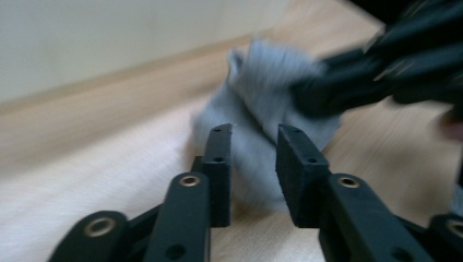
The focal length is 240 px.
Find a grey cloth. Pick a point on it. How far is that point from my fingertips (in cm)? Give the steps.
Where the fingertips would meet: pixel (253, 144), depth ≈ 11.2 cm
Grey cloth: pixel (249, 104), depth ≈ 13.7 cm
Forward = object depth − fingertip depth = 13.7 − 11.2 = 2.5 cm
Right of the fingertips ≈ 0.0 cm
Down from the fingertips ≈ -2.2 cm
Total distance = √(forward² + right² + down²) = √(2.5² + 0.0² + (-2.2)²) = 3.3 cm
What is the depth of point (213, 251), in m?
0.118
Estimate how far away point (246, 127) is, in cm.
13.6
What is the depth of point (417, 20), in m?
0.115
